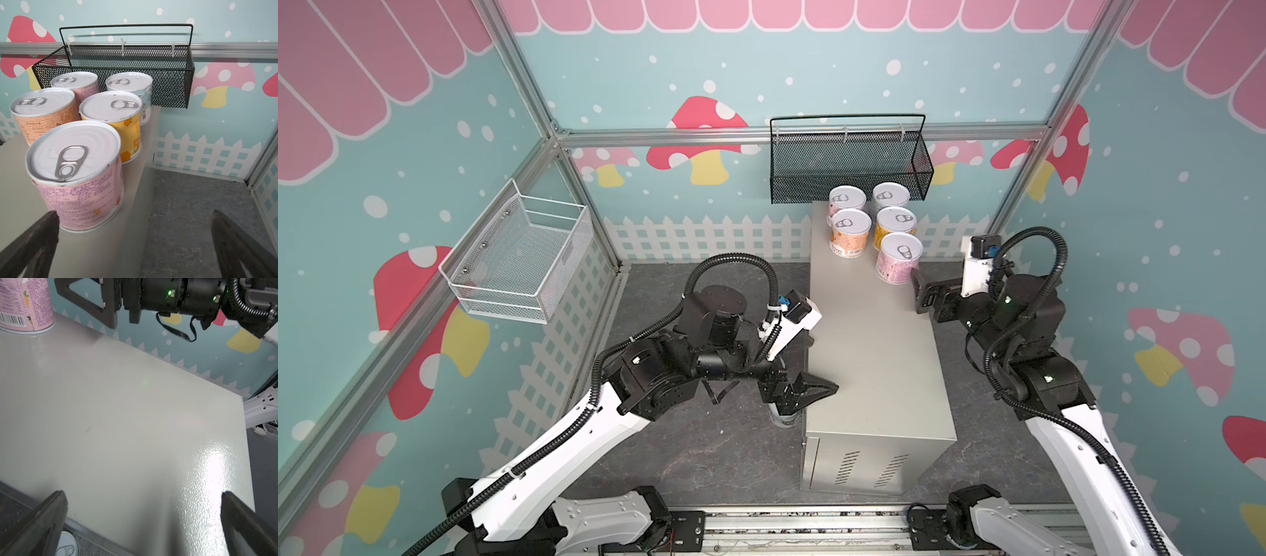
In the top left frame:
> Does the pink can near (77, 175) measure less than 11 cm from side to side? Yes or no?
yes
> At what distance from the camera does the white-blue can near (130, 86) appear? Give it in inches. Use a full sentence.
The range from the camera to the white-blue can near (130, 86) is 9.3 in.
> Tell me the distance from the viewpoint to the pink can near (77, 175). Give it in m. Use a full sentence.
The distance between the lens and the pink can near (77, 175) is 0.108 m.
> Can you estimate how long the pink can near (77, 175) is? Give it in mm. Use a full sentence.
The true length of the pink can near (77, 175), not its pixel size, is 95 mm.
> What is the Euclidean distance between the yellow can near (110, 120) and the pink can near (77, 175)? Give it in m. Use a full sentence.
Taking depth into account, the yellow can near (110, 120) and the pink can near (77, 175) are 0.068 m apart.
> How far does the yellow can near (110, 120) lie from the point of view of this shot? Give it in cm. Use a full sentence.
Relative to the camera, the yellow can near (110, 120) sits at a depth of 16.2 cm.
